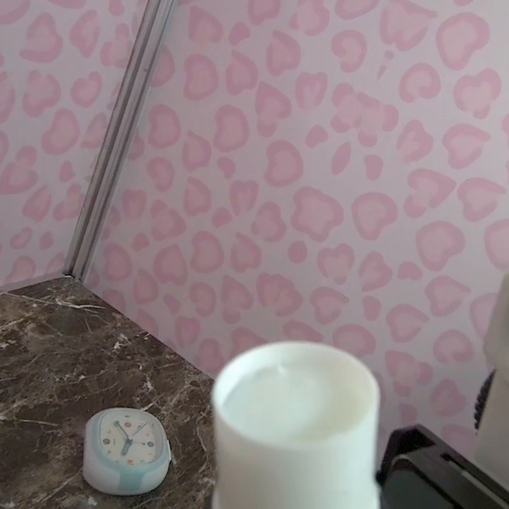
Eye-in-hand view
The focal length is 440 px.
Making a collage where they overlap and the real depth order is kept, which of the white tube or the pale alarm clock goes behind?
the pale alarm clock

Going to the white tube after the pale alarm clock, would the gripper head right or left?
right

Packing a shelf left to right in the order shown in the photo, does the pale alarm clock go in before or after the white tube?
before

